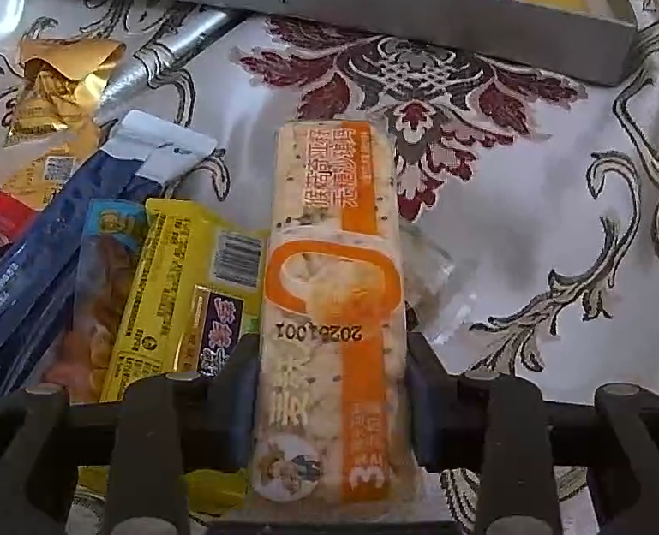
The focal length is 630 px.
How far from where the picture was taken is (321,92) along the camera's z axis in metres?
0.288

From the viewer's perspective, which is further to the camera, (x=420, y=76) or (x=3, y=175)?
(x=420, y=76)

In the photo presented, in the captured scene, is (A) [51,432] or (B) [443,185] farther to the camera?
(B) [443,185]

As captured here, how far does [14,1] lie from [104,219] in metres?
0.224

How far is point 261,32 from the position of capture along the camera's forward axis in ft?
1.022

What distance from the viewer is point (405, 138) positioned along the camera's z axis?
0.904 feet

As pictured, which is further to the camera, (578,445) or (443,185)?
(443,185)

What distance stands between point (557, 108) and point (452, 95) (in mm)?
54

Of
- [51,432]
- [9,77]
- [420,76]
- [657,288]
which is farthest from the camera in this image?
[9,77]

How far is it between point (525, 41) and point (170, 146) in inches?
7.08

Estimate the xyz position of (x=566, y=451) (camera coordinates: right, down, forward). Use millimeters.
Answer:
(36, 29, 90)

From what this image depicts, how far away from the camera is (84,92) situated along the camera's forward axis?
0.269 meters

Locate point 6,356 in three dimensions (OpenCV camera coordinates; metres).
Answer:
(-0.107, 0.032, 0.193)

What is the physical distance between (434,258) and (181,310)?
0.349ft

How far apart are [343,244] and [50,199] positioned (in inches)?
5.89

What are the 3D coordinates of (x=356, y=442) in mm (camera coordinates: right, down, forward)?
(5, 33, 117)

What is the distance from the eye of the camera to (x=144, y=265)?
0.665 ft

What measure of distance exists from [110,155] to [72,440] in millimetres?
182

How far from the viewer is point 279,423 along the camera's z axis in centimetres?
12.0

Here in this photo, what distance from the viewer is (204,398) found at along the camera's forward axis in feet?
0.337

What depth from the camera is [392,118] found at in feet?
0.914

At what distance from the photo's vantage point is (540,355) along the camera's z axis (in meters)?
0.226

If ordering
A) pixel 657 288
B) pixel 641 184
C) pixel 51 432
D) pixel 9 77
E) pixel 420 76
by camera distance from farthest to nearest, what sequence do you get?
pixel 9 77, pixel 420 76, pixel 641 184, pixel 657 288, pixel 51 432
